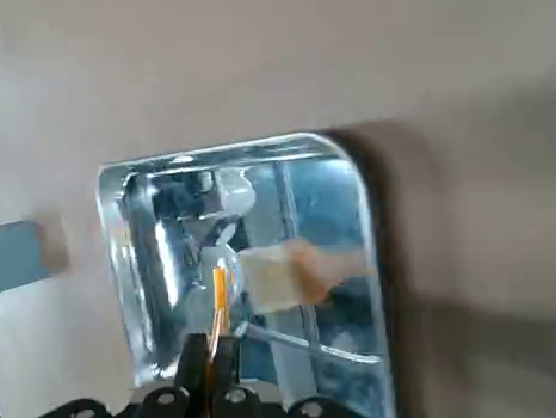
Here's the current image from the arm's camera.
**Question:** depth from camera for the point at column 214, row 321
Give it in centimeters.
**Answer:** It's 16.2 cm away.

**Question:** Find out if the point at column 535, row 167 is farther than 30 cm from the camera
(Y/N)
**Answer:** N

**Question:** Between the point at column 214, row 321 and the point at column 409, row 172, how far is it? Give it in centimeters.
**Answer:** Best guess: 9.2 cm.

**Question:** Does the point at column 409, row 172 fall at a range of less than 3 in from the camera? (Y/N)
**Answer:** N

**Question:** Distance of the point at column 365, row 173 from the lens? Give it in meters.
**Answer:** I'd say 0.195 m.

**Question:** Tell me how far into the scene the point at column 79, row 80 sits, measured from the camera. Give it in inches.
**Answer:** I'd say 16.1 in.

